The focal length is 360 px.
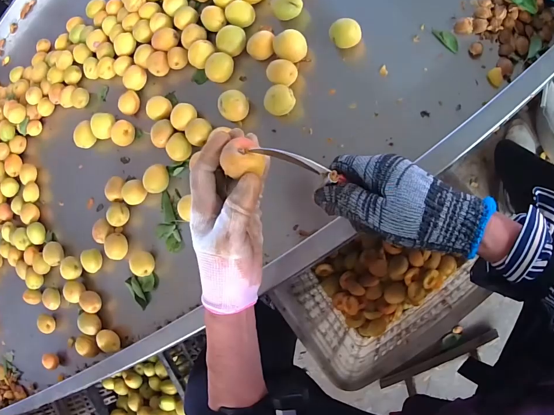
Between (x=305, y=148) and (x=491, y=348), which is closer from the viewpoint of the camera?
(x=305, y=148)

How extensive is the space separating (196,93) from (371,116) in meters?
0.263

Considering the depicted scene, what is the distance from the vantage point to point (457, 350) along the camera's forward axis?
0.693 meters

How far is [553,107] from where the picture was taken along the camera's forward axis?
532mm

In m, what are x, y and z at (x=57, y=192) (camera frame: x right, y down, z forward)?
(-0.445, -0.023, 0.630)

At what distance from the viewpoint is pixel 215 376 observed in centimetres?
31.7

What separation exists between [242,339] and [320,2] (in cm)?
46.6

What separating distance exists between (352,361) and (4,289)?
82.1 cm

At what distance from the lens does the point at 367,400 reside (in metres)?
0.774

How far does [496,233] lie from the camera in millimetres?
231

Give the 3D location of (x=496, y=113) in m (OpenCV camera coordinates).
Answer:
(0.244, -0.098, 0.330)

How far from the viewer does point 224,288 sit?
0.300 metres

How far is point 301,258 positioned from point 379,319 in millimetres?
427

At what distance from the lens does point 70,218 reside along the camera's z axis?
2.018 ft

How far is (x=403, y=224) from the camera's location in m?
0.247

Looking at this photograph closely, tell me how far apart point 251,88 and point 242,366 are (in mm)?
368

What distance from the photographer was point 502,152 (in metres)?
0.549

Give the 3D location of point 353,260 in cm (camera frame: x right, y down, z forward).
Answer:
(16.7, 11.6, 76.5)

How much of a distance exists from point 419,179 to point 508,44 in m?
0.295
